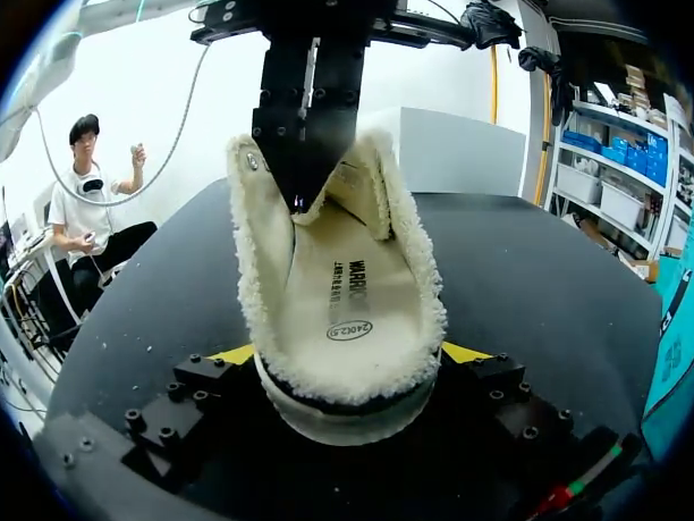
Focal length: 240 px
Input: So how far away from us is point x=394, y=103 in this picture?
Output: 126.3 centimetres from the camera.
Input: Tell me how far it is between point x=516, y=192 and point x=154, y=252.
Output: Straight line: 64.1 centimetres.
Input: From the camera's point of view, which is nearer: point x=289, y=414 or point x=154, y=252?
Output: Point x=289, y=414 is nearer the lens.
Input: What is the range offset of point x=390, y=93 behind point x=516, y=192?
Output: Roughly 82.2 centimetres farther from the camera.
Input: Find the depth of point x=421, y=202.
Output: Approximately 32.8 centimetres.
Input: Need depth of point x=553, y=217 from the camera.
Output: 30.9 centimetres.
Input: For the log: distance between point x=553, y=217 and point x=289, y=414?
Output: About 48.7 centimetres.
